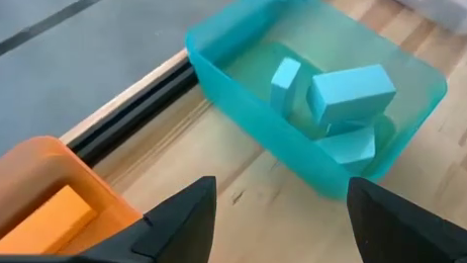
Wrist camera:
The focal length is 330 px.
If the arm reached for the image centre instead of the small teal block near [351, 93], which way would it be off from the small teal block near [351, 93], right or left?
Left
Between the small teal block near [351, 93] and the image centre, which has the smaller pixel x-coordinate, the object or the centre?
The centre
